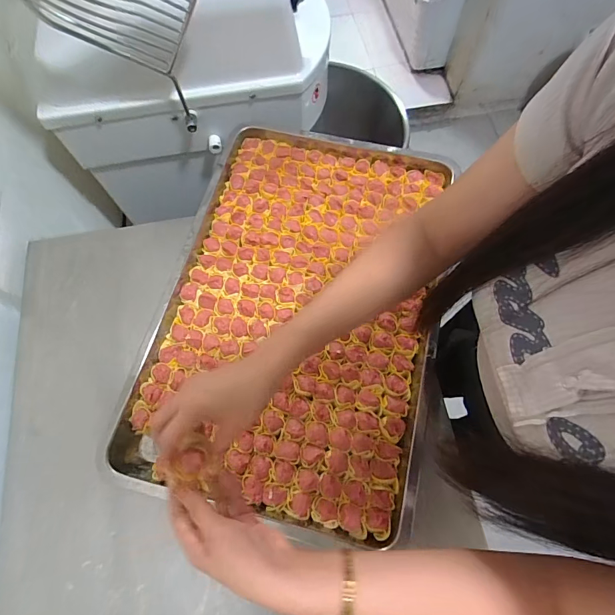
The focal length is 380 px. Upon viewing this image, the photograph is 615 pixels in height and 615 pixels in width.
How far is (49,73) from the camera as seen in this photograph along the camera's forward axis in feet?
1.95

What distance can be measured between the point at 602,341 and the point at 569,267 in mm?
44

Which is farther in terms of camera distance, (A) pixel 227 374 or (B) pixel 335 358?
(B) pixel 335 358

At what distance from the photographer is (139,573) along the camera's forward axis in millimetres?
462

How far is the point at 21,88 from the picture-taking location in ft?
2.47

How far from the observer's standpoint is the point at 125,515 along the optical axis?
1.603ft

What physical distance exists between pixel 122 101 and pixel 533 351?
2.284ft

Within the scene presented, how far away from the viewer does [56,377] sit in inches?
21.61

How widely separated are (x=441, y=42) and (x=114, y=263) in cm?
157.1

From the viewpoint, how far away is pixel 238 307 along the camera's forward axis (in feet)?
1.80

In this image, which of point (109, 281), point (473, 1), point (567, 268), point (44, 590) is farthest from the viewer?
point (473, 1)

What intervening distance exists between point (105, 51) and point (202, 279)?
0.35 metres

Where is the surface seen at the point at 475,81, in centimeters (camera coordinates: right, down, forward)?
(65.4, -88.0, 146.8)

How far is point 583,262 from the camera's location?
8.23 inches

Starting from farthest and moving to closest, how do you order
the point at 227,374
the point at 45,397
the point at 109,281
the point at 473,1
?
the point at 473,1
the point at 109,281
the point at 45,397
the point at 227,374

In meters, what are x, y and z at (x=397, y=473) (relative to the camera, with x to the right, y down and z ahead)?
(0.112, 0.208, 0.472)

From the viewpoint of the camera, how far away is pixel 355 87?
1.08m

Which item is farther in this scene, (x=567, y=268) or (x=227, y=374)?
(x=227, y=374)

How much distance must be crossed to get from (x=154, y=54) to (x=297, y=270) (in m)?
0.38

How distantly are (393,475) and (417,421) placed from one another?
0.07 m

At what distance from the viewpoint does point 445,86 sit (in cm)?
156.9

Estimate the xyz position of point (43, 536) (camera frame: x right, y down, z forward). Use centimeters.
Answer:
(-32.6, 28.2, 46.4)

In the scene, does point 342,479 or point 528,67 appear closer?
point 342,479
